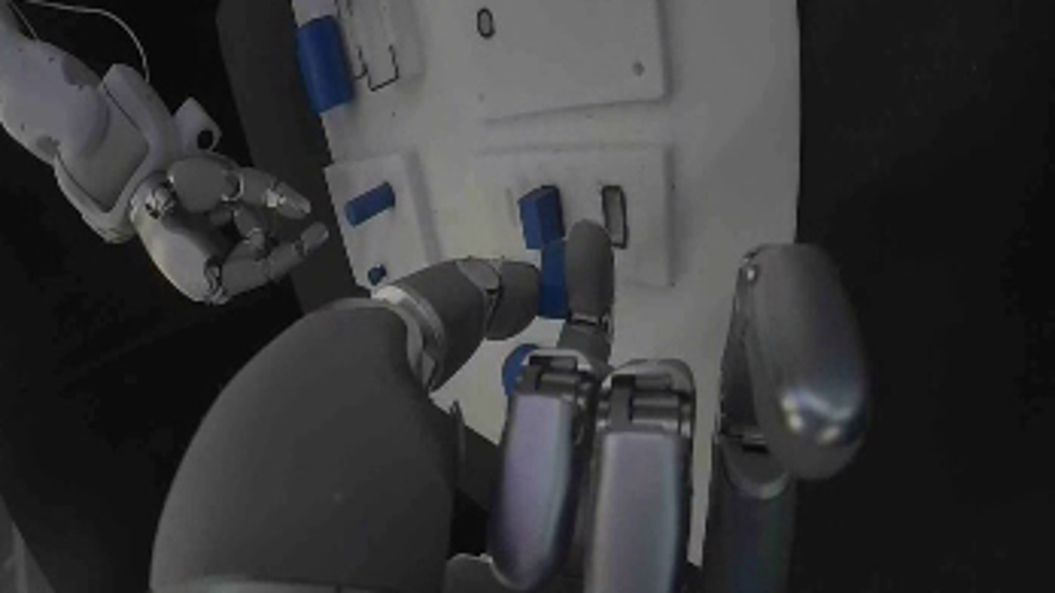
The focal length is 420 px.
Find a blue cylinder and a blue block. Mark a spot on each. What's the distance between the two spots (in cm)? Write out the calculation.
Blue cylinder: pixel (381, 199), depth: about 29.2 cm
Blue block: pixel (320, 47), depth: about 28.0 cm
Gap across the image: about 11.0 cm
Depth gap = 29.2 - 28.0 = 1.2 cm
Distance = sqrt(gap across the image^2 + depth gap^2) = sqrt(11.0^2 + 1.2^2) = 11.1 cm
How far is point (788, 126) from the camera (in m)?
0.114
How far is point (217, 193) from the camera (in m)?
0.296
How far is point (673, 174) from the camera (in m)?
0.156
